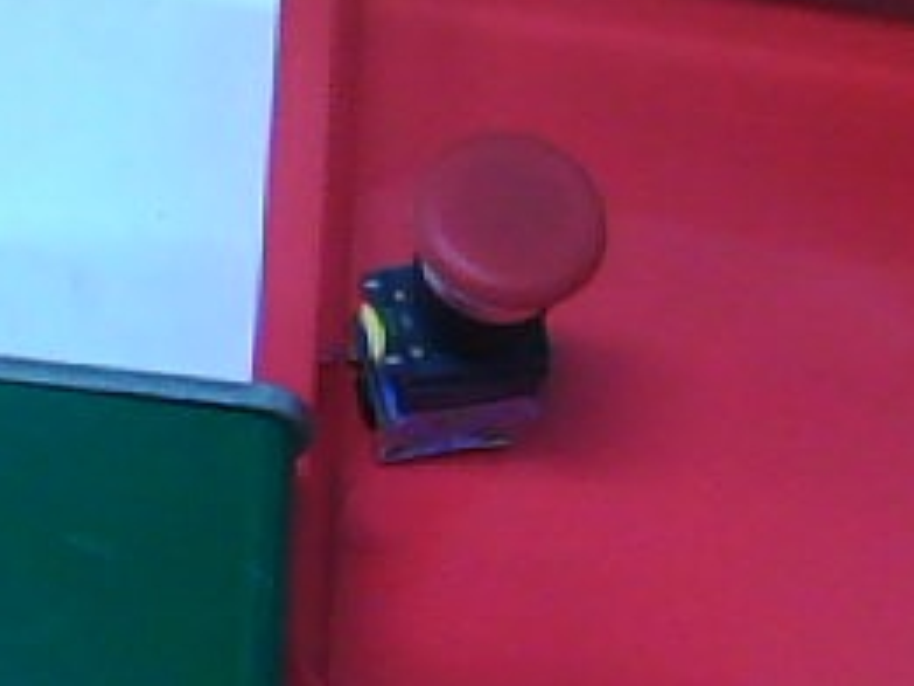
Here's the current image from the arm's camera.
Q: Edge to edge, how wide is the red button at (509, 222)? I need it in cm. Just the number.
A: 3.6
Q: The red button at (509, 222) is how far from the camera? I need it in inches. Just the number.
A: 12.8
